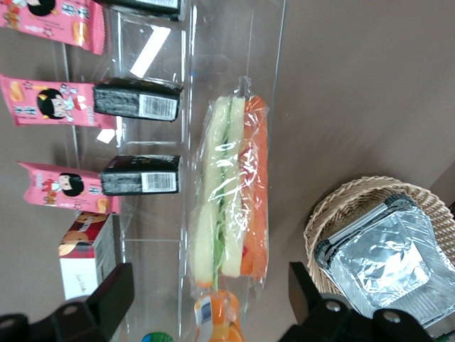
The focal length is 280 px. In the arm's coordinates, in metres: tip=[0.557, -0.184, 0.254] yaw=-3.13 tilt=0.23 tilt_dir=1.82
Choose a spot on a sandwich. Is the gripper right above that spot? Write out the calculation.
Sandwich: pixel (231, 193)
Where the gripper would land: (213, 242)
Offset right in the picture ≈ 0.013 m
Offset up in the picture ≈ 0.022 m
Picture right, in the arm's axes = (cos(yaw), sin(yaw)) = (cos(-3.13), sin(-3.13)) = (-1.000, -0.012)
Picture up, in the arm's axes = (-sin(yaw), cos(yaw)) = (0.012, -1.000)
Move = offset right × picture right + offset up × picture up = 0.013 × (-1.000, -0.012) + 0.022 × (0.012, -1.000) = (-0.013, -0.022) m
Goal = tip + move = (0.557, -0.184) + (-0.013, -0.022) = (0.544, -0.206) m
Distance to move = √((-0.013)² + (-0.022)²) = 0.026 m
Lined up (within 0.02 m)? 0.026 ≥ 0.02, so no
